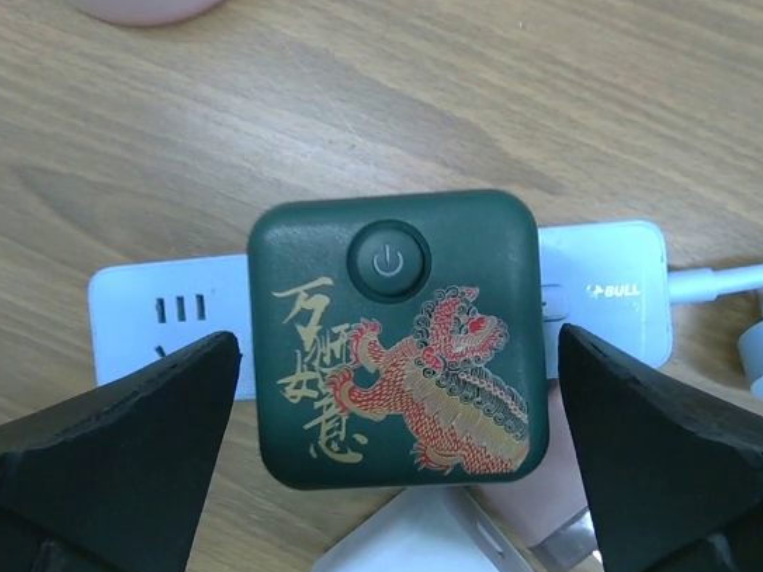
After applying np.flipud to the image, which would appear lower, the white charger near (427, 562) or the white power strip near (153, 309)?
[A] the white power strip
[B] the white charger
[A] the white power strip

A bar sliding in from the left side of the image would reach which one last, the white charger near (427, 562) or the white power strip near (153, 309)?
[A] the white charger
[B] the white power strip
[A] the white charger

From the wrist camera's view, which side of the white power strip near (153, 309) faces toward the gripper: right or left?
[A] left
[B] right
[B] right

